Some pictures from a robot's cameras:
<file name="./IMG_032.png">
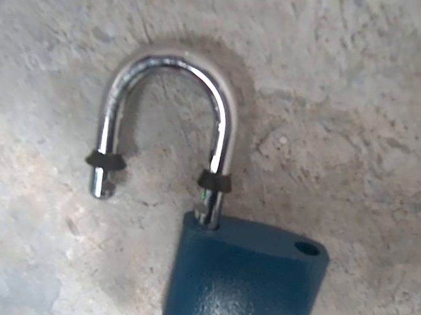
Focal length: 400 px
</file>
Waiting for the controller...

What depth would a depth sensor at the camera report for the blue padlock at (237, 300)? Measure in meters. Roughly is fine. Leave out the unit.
0.10
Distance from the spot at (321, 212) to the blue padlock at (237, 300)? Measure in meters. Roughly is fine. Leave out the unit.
0.03
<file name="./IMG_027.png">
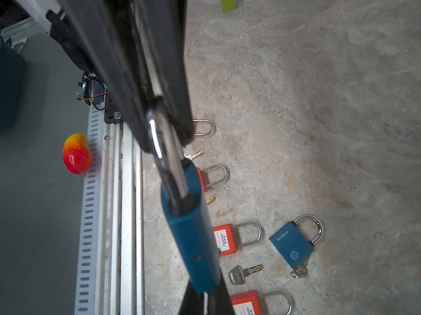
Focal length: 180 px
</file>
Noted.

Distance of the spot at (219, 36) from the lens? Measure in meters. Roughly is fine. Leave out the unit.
0.39
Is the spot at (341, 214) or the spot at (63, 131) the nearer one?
spot at (341, 214)
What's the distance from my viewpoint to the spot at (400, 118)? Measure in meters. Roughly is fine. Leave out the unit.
0.28
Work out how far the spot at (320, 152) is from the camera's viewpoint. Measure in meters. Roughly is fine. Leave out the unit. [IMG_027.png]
0.29
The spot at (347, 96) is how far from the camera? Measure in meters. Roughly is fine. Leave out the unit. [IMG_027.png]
0.31
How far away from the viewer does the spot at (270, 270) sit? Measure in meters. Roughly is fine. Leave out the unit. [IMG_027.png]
0.25
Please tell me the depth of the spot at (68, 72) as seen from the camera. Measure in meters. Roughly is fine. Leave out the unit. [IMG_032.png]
0.10
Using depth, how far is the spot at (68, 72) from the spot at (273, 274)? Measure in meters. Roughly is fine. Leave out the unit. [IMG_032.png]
0.06
